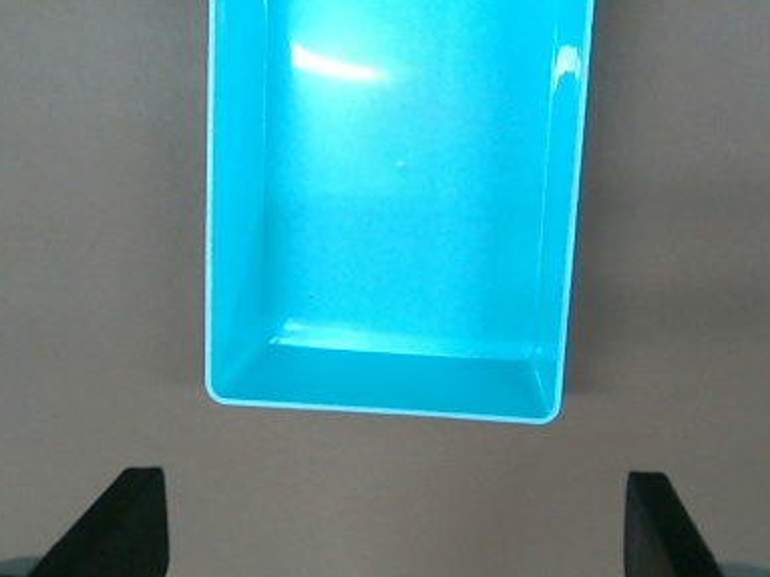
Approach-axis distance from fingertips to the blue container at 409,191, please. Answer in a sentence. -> That'd be 44.7 centimeters.
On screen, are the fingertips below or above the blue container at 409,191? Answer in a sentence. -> In the picture, the fingertips are below the blue container at 409,191.
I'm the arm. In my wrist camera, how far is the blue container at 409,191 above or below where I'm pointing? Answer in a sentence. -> It's 4.6 centimeters up.
